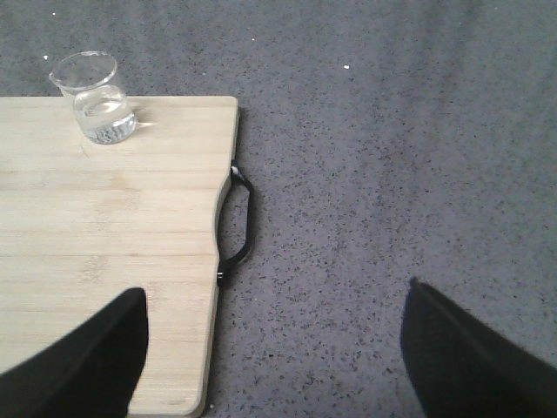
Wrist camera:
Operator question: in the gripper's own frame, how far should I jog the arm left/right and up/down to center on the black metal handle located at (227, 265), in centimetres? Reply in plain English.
To line the gripper up with the black metal handle located at (227, 265) in its own frame, it should move 3.6 cm to the left and 7.6 cm down.

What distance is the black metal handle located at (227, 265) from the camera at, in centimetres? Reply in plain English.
The estimated depth of the black metal handle located at (227, 265) from the camera is 29.6 cm.

